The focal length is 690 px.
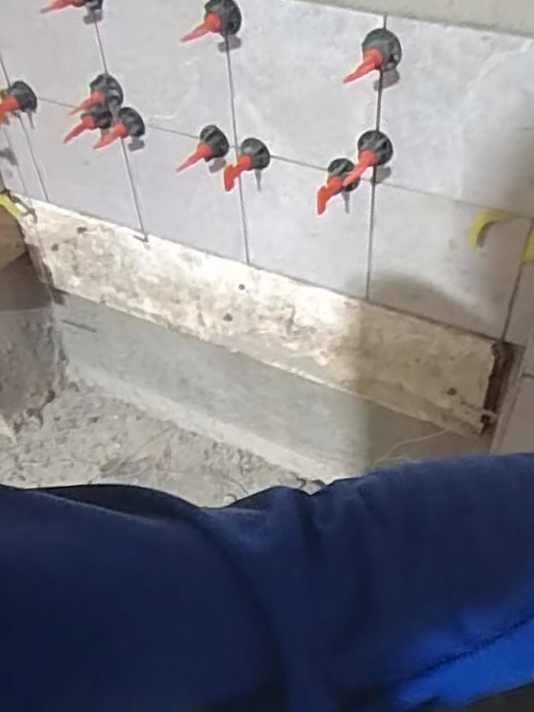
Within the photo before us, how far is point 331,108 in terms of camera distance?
24.62 inches

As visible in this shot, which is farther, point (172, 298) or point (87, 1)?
point (172, 298)

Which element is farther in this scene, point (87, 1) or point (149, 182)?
point (149, 182)

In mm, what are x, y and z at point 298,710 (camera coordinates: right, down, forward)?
(12, 138, 265)

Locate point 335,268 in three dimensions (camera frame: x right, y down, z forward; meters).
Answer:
(0.075, -0.096, 0.757)

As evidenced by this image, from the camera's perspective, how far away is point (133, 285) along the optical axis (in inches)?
37.68

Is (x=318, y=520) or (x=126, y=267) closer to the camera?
(x=318, y=520)

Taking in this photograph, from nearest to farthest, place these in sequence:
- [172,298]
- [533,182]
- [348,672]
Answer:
[348,672] → [533,182] → [172,298]

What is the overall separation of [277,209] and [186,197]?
4.53 inches

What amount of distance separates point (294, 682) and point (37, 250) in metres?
0.87

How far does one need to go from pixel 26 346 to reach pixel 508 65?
0.83m

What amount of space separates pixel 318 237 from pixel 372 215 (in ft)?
0.24

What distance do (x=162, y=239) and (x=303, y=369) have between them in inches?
9.43

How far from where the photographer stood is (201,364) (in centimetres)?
104.8

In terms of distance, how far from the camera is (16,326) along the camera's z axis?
1.07 m

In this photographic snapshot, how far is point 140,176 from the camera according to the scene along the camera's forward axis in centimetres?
80.6

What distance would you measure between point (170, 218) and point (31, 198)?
217mm

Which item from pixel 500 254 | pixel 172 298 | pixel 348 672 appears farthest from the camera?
pixel 172 298

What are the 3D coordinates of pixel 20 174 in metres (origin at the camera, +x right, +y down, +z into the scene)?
(-0.309, -0.228, 0.899)

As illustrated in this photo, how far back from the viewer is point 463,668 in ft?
0.86

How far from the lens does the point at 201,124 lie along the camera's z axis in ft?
2.36

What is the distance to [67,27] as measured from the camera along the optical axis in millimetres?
716

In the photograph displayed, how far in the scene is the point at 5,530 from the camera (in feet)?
0.76
